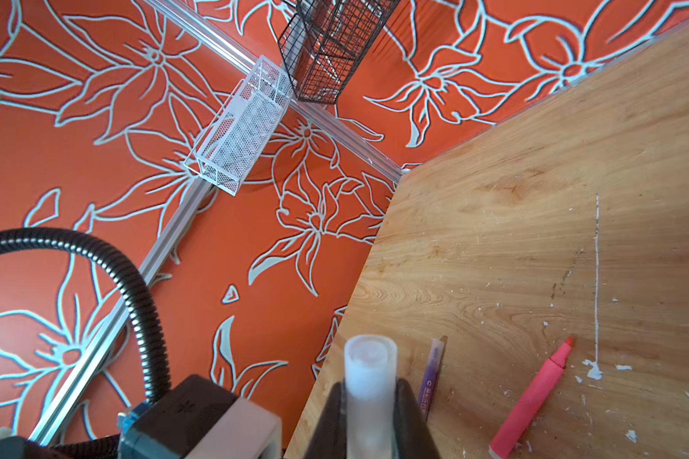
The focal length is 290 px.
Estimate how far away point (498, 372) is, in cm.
31.2
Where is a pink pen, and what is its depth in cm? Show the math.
Position in the image: (545, 380)
Opposite edges: (493, 458), (572, 339)
Size in the image = sqrt((572 - 493)^2 + (458 - 339)^2) = 143 px
Physical size: about 12.3 cm
Distance from the camera = focal length * physical size / size in the image = 290 * 12.3 / 143 = 24.9 cm
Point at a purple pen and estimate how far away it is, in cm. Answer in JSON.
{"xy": [434, 360], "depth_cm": 38.8}
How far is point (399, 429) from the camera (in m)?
0.073
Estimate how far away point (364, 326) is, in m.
0.617
